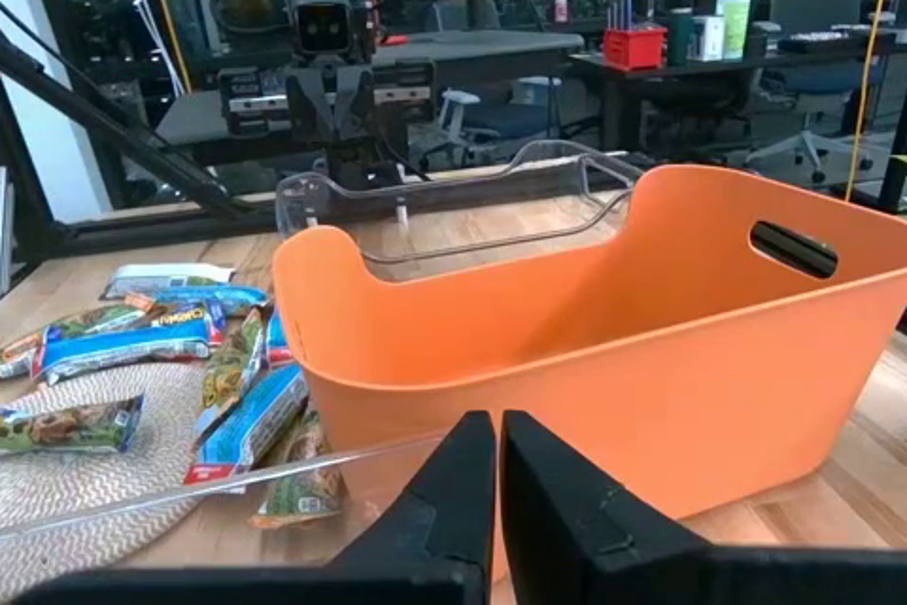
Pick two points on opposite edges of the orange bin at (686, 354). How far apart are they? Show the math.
Actual size ≈ 26.9 cm
Edge pixels: (274, 257), (865, 376)
Size in pixels = √((865 - 274)² + (376 - 257)²) = 603 px
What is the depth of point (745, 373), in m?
0.23
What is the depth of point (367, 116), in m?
0.55
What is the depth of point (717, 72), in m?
2.40
